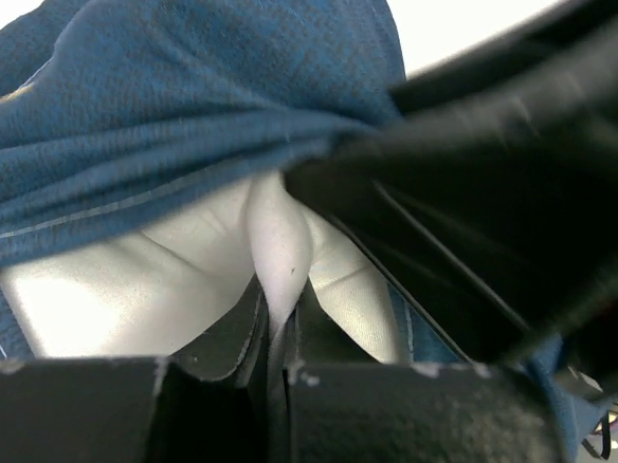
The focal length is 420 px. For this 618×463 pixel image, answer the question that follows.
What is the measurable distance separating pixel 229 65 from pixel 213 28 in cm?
1.1

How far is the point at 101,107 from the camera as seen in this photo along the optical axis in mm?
126

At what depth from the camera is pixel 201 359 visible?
74mm

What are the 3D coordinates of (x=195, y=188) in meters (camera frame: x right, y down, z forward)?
(-0.036, -0.014, 0.132)

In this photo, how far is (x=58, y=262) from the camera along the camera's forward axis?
5.53 inches

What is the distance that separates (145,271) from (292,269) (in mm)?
54

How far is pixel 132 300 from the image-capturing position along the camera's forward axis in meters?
0.142

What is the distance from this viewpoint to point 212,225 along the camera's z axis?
0.470 ft

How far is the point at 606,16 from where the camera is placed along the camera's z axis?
3.37 inches

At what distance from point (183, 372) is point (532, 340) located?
0.257 ft

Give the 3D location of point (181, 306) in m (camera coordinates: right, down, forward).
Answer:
(-0.045, 0.026, 0.145)

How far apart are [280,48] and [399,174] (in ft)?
0.176

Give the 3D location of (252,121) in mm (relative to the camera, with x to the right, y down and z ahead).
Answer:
(-17, -33, 124)

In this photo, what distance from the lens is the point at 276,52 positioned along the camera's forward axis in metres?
0.120

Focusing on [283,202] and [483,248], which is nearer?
[483,248]

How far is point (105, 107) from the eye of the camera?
126 mm

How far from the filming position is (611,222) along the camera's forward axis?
0.225ft

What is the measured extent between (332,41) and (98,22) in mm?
70

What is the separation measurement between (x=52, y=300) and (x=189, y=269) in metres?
0.047

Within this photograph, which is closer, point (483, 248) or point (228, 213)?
point (483, 248)
